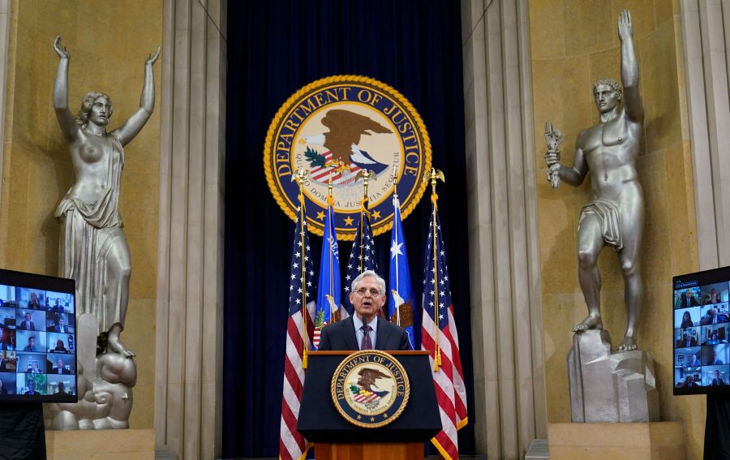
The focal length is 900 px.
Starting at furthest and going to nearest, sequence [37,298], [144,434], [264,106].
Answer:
[264,106] > [144,434] > [37,298]

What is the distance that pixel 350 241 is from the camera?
9758 millimetres

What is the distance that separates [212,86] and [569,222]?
3989 mm

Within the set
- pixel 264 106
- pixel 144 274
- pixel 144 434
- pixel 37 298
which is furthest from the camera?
pixel 264 106

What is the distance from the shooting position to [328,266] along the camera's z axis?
862 cm

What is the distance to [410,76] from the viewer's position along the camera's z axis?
10195 millimetres

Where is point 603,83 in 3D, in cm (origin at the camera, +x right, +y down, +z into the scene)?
(206, -126, 782)

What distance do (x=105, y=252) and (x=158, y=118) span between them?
1796 mm

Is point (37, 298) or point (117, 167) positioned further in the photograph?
point (117, 167)

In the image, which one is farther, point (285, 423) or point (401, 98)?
point (401, 98)

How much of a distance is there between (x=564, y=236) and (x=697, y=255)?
149 cm

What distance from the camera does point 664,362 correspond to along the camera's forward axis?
7727 millimetres

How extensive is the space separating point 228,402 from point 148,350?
1.31 metres

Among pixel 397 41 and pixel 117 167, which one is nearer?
pixel 117 167

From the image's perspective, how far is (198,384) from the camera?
8.78 meters

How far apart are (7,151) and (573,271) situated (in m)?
5.13

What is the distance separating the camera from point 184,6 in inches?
368

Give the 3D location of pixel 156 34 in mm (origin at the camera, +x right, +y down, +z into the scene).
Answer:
(-2050, -1926, 8906)

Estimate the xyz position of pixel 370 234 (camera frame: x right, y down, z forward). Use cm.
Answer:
(5, 5, 885)

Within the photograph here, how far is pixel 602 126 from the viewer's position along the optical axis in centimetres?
785

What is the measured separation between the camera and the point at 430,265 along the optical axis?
861cm

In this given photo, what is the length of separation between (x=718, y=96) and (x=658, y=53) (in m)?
0.90

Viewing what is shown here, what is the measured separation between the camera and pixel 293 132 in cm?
984
